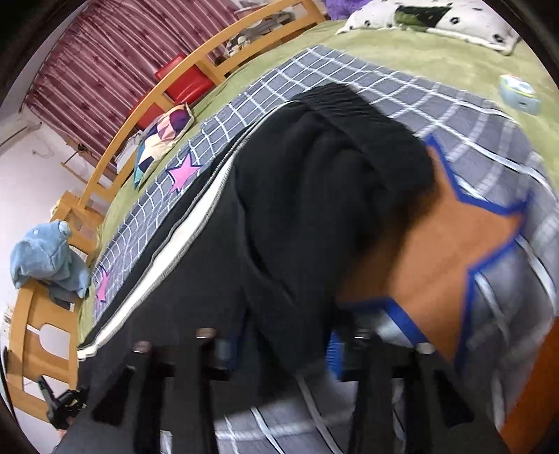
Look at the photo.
Checking: how far is pixel (359, 223) from my camera right now? Report lengths in inches. Round it. -> 4
Compared with pixel (230, 69), is pixel (141, 166) farther from the camera? -> no
Pixel (386, 160) or pixel (114, 220): which one is farther away from the camera? -> pixel (114, 220)
Along the viewing direction, how far away is pixel (314, 206)? Report lengths in inches. Round it. -> 5
Report the depth value at pixel (358, 178). Report lengths in inches. Round it. -> 4
Find the real distance, not the image one, between pixel (386, 160) and pixel (314, 206). Report lengths in inches. Round it. -> 2
